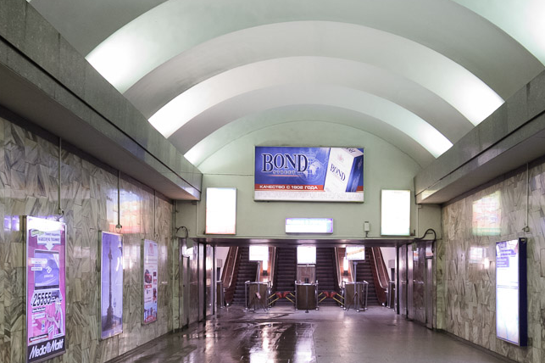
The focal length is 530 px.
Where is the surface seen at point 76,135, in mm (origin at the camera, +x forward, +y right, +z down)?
(7274, -2565, -584)

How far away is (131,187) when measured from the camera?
10592 mm

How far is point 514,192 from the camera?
8880 millimetres

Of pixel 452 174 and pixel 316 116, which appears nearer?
pixel 452 174

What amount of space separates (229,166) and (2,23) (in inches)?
394

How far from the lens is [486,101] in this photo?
9.44 meters

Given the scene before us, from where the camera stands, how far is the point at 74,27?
23.3 feet

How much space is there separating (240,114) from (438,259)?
6.35 m

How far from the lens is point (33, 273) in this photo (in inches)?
251

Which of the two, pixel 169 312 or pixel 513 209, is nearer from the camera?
pixel 513 209

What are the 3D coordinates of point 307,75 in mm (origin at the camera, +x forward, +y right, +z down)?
(12304, 823, -2380)

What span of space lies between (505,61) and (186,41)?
16.4 feet

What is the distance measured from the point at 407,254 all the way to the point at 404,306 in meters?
2.10

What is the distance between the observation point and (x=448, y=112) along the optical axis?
35.3 ft

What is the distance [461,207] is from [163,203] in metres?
7.19

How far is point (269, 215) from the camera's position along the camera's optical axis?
564 inches

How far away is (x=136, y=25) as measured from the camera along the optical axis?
8.18m

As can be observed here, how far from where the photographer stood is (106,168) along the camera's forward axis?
9.11m

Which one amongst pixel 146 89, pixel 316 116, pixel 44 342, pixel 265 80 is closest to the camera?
pixel 44 342

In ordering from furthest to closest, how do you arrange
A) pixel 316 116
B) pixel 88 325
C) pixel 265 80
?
pixel 316 116 → pixel 265 80 → pixel 88 325

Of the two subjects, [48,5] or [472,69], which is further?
[472,69]

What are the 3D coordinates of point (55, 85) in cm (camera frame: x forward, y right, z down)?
(580, -224, -98)

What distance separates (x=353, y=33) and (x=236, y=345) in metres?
6.55
